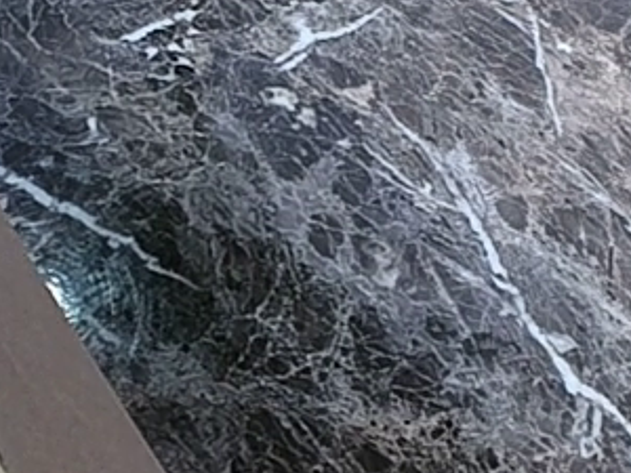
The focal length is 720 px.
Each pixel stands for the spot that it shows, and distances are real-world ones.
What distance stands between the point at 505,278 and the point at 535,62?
0.422ft

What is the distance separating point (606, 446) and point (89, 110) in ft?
0.82

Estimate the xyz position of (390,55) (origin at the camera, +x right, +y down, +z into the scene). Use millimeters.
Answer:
(37, -85, 336)

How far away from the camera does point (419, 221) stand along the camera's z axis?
29.2 cm

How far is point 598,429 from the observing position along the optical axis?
0.26m

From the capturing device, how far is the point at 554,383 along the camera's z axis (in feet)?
0.87

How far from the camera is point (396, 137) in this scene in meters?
0.31

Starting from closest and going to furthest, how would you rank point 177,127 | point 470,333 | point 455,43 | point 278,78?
point 470,333 < point 177,127 < point 278,78 < point 455,43

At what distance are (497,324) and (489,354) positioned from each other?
0.043ft

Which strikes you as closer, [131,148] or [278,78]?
[131,148]

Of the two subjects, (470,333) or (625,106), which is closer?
(470,333)

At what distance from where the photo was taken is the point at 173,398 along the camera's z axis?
24.0cm

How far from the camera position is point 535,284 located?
286 millimetres

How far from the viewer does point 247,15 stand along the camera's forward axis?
13.21 inches

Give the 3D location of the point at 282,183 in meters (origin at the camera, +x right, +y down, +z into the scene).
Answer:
(-0.013, -0.021, 0.291)

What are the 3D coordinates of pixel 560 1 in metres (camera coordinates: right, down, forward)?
(0.142, -0.131, 0.381)

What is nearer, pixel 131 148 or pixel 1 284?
pixel 1 284

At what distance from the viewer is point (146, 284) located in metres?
0.26

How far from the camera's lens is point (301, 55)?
1.073 feet

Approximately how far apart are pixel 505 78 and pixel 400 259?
0.395 ft

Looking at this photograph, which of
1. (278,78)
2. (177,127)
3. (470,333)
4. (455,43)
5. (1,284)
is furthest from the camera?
(455,43)

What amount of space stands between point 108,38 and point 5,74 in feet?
0.17

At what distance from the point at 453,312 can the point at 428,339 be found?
0.63 inches
